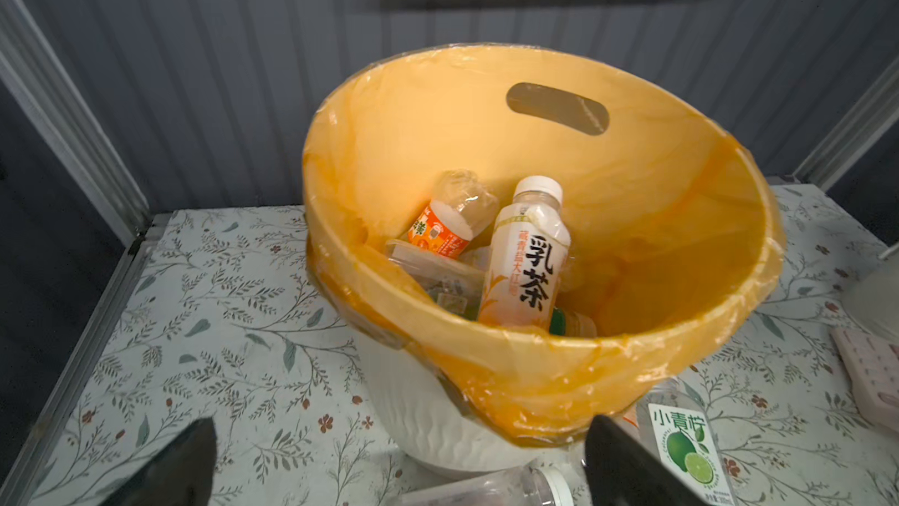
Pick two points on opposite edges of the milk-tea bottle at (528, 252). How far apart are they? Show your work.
Physical size ≈ 6.0 cm
Edge pixels: (490, 244), (566, 261)
Apparent size = √((566 − 490)² + (261 − 244)²) = 78 px
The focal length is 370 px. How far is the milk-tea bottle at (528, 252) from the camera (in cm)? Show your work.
Depth = focal length × physical size ÷ apparent size = 370 × 6.0 ÷ 78 = 28.5 cm
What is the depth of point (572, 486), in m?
0.364
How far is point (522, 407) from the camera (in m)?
0.175
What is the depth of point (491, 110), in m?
0.353
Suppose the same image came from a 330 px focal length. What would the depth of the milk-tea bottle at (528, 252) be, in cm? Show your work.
Depth = focal length × physical size ÷ apparent size = 330 × 6.0 ÷ 78 = 25.4 cm
